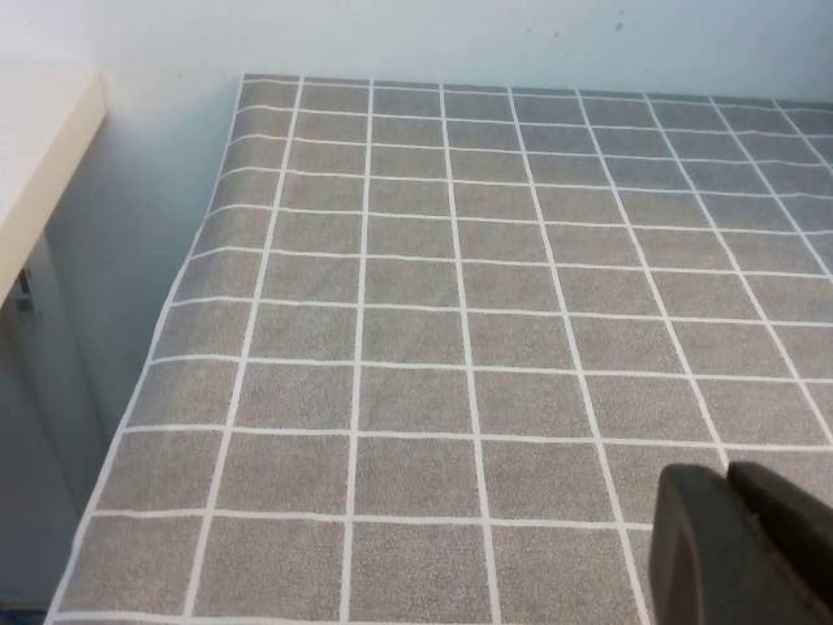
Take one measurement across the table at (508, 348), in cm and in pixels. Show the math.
True size ~ 31.7 cm
Edges: (150, 348), (824, 348)
Size in the image = 824 - 150 = 674 px
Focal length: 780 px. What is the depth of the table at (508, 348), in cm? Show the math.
Distance = focal length * true size / size in the image = 780 * 31.7 / 674 = 36.7 cm
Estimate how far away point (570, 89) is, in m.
0.591
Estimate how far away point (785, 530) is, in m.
0.091
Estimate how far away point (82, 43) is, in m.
0.554
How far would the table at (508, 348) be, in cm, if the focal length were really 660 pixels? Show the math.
Distance = focal length * true size / size in the image = 660 * 31.7 / 674 = 31.0 cm
